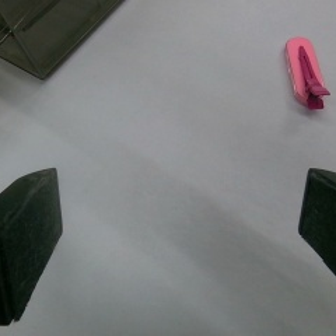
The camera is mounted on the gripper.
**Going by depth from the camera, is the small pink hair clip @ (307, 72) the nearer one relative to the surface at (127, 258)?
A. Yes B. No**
B. No

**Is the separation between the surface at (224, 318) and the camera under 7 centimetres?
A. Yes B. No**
B. No

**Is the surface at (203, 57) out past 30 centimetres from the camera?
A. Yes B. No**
B. No

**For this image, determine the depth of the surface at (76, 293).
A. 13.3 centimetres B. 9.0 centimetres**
A. 13.3 centimetres

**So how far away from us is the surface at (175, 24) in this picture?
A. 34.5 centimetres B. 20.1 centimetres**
B. 20.1 centimetres

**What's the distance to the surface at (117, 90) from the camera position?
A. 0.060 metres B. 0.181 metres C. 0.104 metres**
B. 0.181 metres

